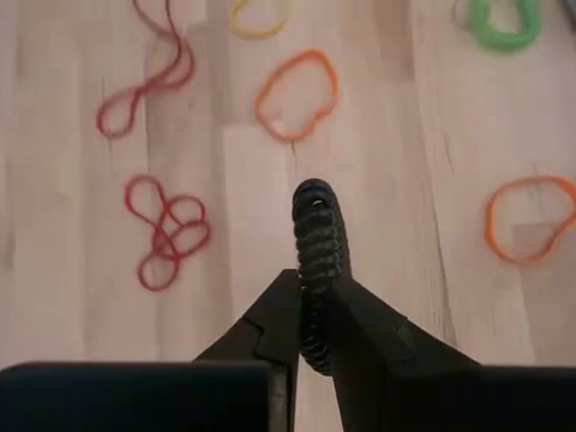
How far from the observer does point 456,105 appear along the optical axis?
26.1 cm

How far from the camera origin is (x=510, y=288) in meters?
0.242

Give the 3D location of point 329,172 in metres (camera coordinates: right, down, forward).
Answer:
(0.027, -0.029, 0.255)

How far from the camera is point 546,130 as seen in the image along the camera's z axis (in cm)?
25.8

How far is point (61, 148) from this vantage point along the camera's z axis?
0.261 metres

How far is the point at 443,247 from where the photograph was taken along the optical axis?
0.808 ft

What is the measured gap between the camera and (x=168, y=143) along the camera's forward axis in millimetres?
260

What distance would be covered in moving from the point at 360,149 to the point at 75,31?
0.220 m

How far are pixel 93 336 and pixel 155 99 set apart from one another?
16.2 cm

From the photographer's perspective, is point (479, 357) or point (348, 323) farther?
point (479, 357)

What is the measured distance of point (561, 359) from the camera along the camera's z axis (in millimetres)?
235

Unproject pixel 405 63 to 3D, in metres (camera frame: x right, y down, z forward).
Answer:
(0.080, -0.105, 0.267)

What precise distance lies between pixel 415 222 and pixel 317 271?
16.7 cm

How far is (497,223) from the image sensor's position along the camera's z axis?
248mm

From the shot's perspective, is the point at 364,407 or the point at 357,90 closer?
the point at 364,407

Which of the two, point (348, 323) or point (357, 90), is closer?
point (348, 323)

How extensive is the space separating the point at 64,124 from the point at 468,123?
27.5 cm

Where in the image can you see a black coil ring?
(317, 258)
